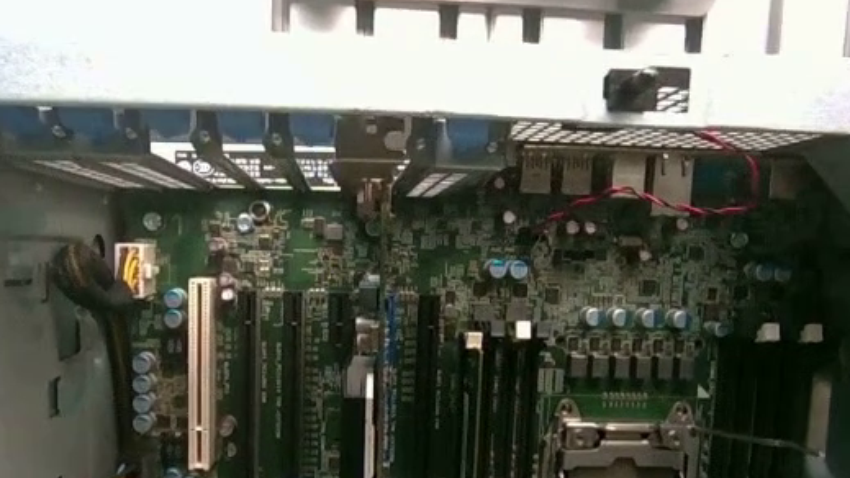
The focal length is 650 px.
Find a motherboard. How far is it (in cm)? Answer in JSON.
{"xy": [485, 360], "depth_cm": 29.6}
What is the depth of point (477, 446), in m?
0.274
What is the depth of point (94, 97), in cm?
14.0
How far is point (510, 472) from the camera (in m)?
0.304
